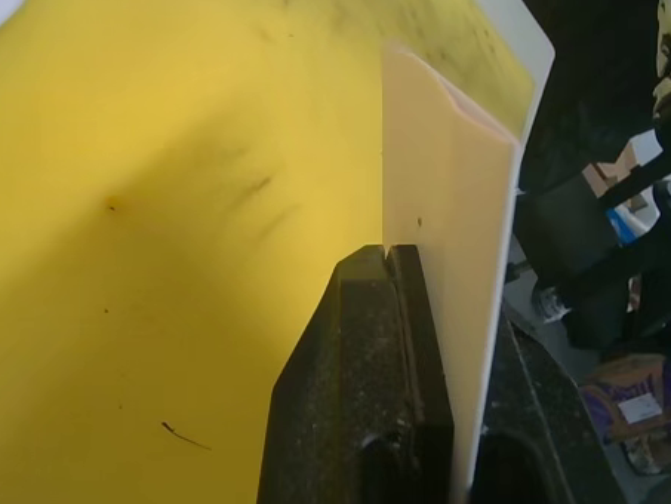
Query: Give the depth of the point at (x=94, y=316) relative to the camera. [millimeters] Return JSON.
Result: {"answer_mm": 117}
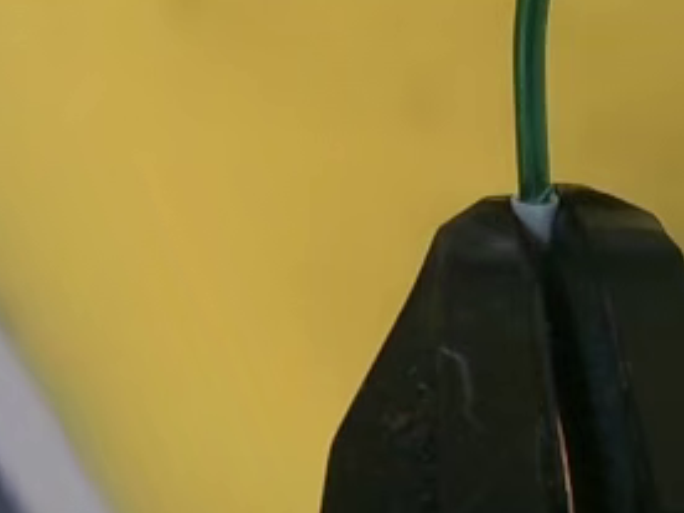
Query: Give the depth of the point at (x=536, y=425) relative to the camera. [millimeters] Return JSON.
Result: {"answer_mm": 64}
